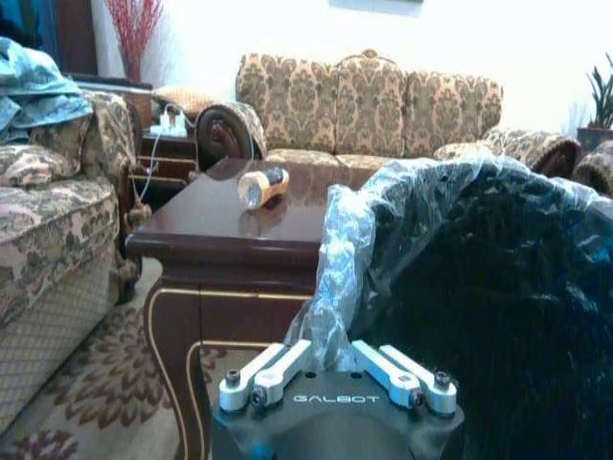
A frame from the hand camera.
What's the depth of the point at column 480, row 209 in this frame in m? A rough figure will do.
0.2 m.
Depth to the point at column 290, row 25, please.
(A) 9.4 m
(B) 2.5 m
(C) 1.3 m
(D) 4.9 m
(B)
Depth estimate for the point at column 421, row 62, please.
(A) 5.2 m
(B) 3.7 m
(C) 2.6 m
(C)
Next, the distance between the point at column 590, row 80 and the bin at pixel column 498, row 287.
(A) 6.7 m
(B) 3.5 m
(B)
